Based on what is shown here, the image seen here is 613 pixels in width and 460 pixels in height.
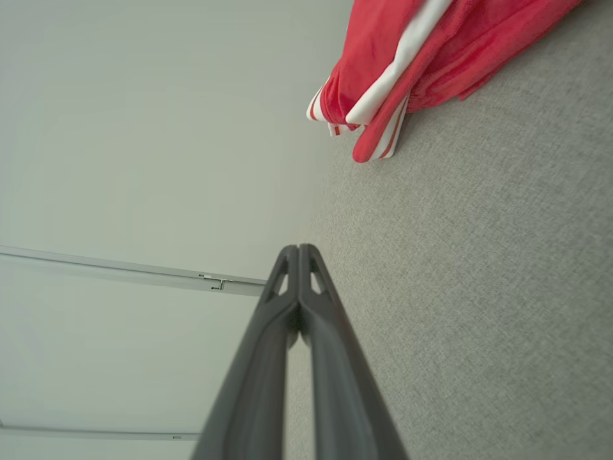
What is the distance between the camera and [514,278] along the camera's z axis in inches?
5.32

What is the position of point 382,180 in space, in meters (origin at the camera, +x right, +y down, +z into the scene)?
(0.055, -0.036, 0.231)

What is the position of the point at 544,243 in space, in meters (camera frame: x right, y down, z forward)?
(0.093, 0.005, 0.126)

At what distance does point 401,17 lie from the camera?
0.149 metres

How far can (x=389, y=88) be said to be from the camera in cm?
17.5

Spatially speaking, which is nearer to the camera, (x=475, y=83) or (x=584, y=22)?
(x=584, y=22)

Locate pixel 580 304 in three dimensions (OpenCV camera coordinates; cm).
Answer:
(9.8, 2.7, 11.4)

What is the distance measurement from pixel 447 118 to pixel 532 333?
4.62 inches

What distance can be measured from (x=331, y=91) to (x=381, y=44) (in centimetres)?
5.1

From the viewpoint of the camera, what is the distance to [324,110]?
0.219 meters

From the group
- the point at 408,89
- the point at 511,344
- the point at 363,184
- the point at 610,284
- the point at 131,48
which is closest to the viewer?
the point at 610,284

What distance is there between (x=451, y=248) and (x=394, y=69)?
0.097 meters

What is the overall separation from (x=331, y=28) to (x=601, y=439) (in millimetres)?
647

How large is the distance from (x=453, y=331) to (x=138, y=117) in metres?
0.610

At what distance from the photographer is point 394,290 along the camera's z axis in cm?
19.9

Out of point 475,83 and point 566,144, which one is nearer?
point 566,144

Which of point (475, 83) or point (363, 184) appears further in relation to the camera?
point (363, 184)

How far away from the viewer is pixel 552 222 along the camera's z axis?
12.4 centimetres

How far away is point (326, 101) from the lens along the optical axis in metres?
0.214

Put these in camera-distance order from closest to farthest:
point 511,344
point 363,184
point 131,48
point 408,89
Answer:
point 511,344 → point 408,89 → point 363,184 → point 131,48

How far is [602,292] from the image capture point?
109mm

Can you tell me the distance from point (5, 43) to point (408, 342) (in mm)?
699

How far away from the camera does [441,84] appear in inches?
6.74
